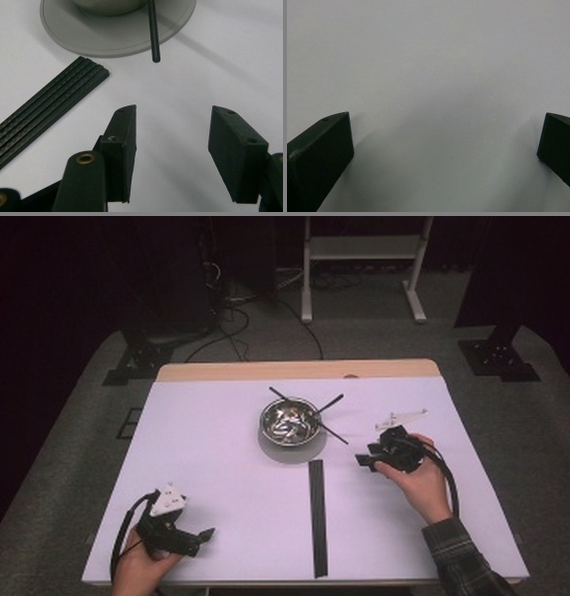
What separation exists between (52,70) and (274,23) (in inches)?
8.02

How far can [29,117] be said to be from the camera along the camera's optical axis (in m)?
0.172

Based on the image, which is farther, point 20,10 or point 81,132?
point 20,10

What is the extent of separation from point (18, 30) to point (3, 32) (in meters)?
0.015

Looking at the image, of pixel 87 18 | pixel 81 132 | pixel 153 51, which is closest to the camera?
pixel 153 51

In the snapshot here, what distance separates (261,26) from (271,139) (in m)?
0.107

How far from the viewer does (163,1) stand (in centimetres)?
21.0

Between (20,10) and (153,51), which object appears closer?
(153,51)

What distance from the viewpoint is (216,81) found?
17.1 centimetres

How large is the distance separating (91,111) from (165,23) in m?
0.104

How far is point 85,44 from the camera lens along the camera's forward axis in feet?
0.650

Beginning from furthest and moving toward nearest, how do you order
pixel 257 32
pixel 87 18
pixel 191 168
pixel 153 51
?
pixel 87 18 → pixel 257 32 → pixel 191 168 → pixel 153 51

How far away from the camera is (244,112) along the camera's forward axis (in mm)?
157

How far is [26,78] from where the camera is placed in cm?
19.3

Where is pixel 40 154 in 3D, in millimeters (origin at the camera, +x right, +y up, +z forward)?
(-74, -36, 161)

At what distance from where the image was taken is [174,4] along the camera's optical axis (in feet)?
0.680

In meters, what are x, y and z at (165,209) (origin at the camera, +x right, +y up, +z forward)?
(0.016, -0.065, 0.136)

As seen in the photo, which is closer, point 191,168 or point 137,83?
point 191,168

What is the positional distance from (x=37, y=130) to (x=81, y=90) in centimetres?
4.4

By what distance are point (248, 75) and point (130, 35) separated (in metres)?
0.107

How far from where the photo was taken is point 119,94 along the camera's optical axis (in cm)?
17.6

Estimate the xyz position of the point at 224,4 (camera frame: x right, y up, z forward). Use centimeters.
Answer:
(8.1, 9.9, 20.7)

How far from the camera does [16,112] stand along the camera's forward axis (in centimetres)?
17.5
